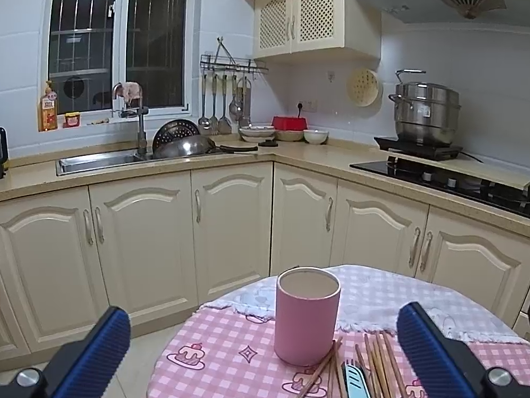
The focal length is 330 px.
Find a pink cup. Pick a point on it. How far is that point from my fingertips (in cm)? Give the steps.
Where the fingertips would meet: pixel (262, 301), depth ≈ 13.1 cm
Pink cup: pixel (316, 311), depth ≈ 36.6 cm
Forward = object depth − fingertip depth = 36.6 − 13.1 = 23.5 cm
Right of the fingertips ≈ 6.3 cm
Down from the fingertips ≈ 7.7 cm
Distance = √(forward² + right² + down²) = √(23.5² + 6.3² + 7.7²) = 25.5 cm
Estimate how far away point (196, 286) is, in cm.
149.8
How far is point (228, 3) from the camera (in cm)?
172.0
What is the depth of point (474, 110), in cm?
121.1
